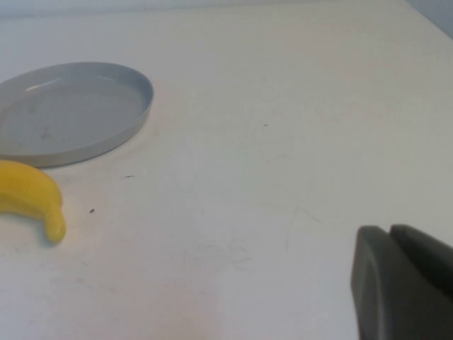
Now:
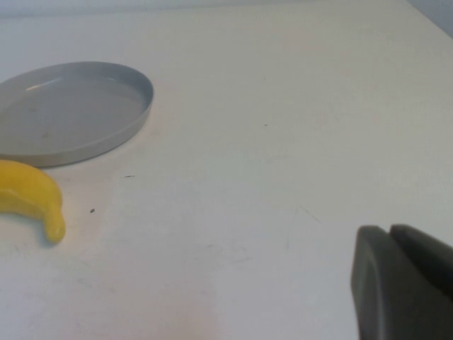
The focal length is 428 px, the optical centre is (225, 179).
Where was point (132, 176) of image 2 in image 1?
[132, 176]
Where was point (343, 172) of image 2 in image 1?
[343, 172]
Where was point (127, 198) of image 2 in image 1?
[127, 198]
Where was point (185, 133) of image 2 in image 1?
[184, 133]
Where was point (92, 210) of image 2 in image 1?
[92, 210]
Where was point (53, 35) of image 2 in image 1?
[52, 35]
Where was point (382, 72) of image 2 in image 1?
[381, 73]
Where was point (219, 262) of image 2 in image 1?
[220, 262]
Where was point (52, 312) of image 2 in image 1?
[52, 312]
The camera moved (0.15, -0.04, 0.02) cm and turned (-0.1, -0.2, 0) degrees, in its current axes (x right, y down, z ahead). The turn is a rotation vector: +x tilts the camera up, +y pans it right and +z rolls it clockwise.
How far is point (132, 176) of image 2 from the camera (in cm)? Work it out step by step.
Same point in image 1: (132, 176)
Lens distortion: small
With the camera's turn undone = (132, 176) rotated by (0.1, 0.2, 0) degrees = (134, 175)
Disparity in x = 134 - 132 = 2 px, too small to triangulate
Estimated depth ≈ 38.5 cm
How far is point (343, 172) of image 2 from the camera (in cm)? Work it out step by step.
Same point in image 1: (343, 172)
Lens distortion: small
With the camera's turn undone = (343, 172) rotated by (0.1, 0.2, 0) degrees = (345, 171)
Disparity in x = 345 - 343 = 2 px, too small to triangulate
Estimated depth ≈ 38.1 cm
